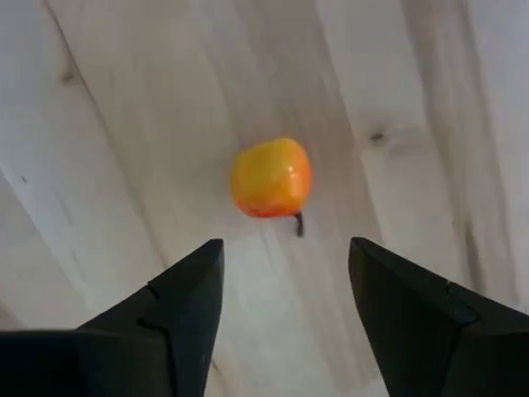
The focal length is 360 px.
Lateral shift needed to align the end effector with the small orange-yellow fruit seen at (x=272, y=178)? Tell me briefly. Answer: About 0.007 meters left, I think.
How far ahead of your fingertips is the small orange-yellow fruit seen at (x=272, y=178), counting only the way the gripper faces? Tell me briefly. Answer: 0.021 meters ahead.
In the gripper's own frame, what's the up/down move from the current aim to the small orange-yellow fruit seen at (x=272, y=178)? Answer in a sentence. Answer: Shift 0.019 meters up to line up.
